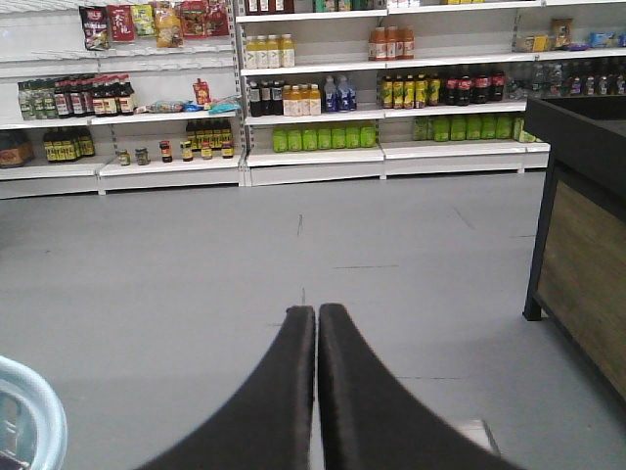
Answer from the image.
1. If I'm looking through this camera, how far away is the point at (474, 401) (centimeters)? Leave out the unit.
137.1
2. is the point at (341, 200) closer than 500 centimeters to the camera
yes
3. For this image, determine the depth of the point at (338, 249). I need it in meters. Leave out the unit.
2.299
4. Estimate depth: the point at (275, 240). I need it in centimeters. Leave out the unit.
242.3
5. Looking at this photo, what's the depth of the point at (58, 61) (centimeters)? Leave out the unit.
326.7
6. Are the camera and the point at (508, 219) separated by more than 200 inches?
no
